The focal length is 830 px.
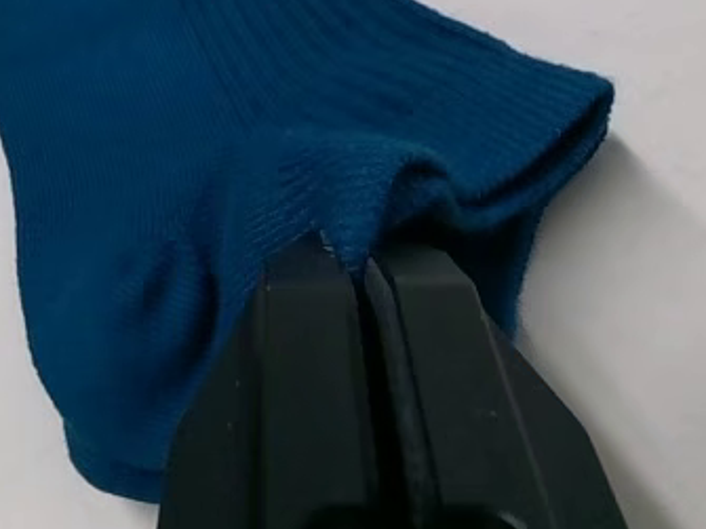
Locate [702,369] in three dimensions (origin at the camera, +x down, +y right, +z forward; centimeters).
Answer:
(1.4, 4.9, 12.2)

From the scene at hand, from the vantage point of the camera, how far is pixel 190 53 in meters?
0.15

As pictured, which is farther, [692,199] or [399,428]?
[692,199]

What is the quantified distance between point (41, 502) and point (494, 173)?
89 millimetres

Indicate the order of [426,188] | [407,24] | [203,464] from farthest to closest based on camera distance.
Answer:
[407,24] → [426,188] → [203,464]

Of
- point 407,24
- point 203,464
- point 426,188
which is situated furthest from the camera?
point 407,24

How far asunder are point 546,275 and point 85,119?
0.09 meters

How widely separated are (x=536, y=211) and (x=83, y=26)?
3.96 inches

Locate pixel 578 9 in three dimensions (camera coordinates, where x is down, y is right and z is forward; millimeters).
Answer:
(-45, 40, 145)

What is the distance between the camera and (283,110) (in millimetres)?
140

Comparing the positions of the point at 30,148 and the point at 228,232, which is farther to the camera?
the point at 30,148

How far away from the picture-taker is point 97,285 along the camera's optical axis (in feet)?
0.42

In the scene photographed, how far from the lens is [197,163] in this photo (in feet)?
0.46

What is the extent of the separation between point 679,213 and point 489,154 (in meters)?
0.03

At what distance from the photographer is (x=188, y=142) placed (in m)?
0.14

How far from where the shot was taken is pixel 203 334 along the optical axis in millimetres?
120

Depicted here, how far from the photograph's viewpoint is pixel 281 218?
10.7cm

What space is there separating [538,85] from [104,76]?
83 mm

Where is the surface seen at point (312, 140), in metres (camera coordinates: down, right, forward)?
(-0.017, -0.006, 0.114)

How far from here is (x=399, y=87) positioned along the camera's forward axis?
0.14 m

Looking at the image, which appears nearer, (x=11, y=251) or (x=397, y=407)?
(x=397, y=407)

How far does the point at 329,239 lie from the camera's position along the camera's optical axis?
0.310 ft

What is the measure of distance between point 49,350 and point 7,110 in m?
0.06
